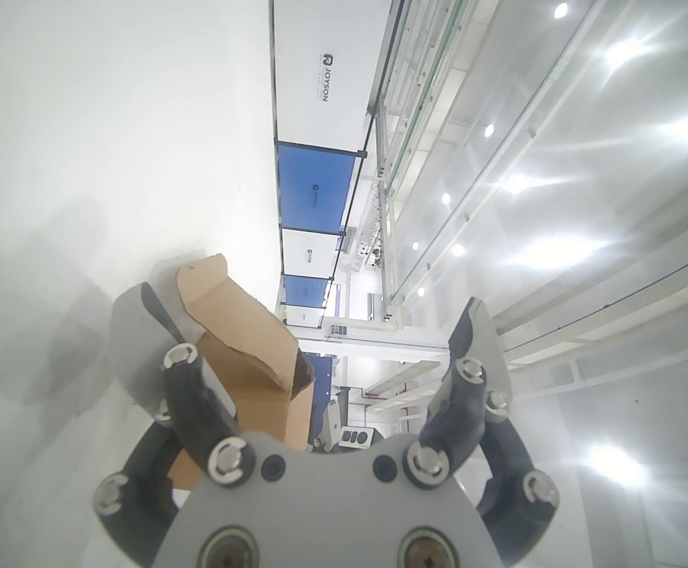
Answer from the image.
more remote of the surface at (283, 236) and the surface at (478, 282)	The surface at (478, 282)
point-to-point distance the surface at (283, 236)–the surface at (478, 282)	3.9 meters
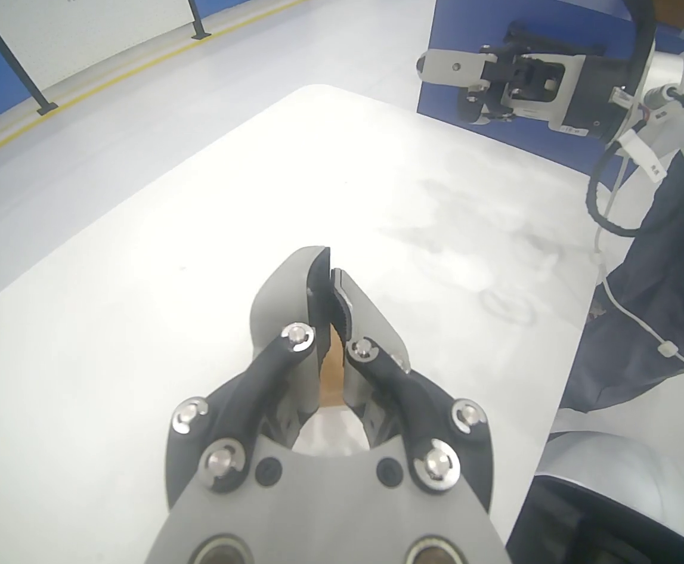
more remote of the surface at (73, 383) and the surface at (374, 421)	The surface at (73, 383)
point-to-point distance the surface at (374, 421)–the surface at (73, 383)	0.4 meters
